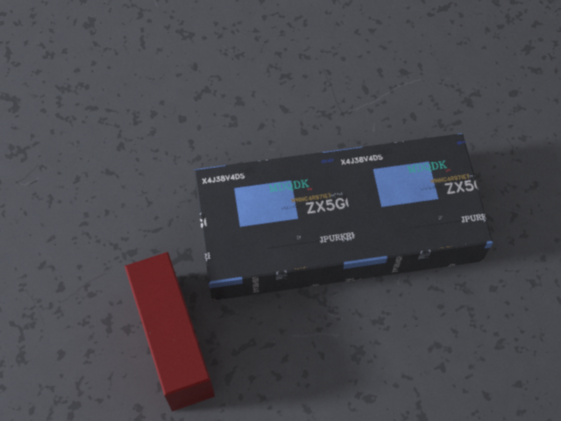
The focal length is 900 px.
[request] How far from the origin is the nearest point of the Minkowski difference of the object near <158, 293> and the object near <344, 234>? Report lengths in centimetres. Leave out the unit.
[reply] 1.3
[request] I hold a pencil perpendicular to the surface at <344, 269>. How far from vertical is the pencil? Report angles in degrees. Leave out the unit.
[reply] 90
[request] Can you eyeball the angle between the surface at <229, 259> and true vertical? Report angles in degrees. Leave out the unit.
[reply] 90
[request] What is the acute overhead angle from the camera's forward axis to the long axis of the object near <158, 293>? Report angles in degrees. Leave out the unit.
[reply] 21
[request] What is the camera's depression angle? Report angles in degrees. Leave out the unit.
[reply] 65
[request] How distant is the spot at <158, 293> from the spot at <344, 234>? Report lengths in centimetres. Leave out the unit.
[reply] 9.0
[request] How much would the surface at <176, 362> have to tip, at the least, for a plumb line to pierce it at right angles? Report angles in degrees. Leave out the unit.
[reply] 0
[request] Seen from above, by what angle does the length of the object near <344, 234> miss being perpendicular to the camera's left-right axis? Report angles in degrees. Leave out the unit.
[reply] 80
